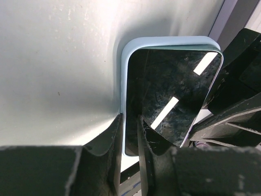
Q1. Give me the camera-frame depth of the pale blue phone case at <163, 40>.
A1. The camera depth at the pale blue phone case at <163, 40> is 4.3 inches.

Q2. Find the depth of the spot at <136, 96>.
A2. The estimated depth of the spot at <136, 96> from the camera is 5.2 inches.

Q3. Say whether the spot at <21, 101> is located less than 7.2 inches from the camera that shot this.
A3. Yes.

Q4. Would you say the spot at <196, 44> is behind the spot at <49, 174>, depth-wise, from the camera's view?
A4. Yes.

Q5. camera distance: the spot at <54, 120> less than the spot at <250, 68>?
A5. Yes.

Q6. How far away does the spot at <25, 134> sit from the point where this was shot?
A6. From the lens, the spot at <25, 134> is about 3.9 inches away.

